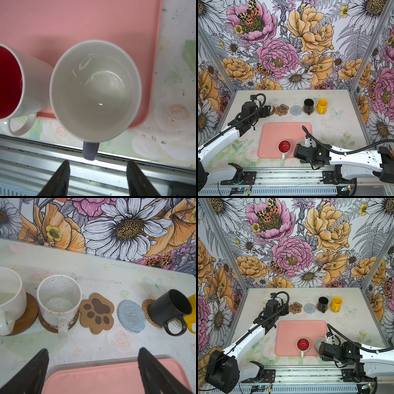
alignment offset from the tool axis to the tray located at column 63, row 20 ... 56 millimetres left / 122 millimetres up.
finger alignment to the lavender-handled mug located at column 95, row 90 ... 2 millimetres left / 25 millimetres up.
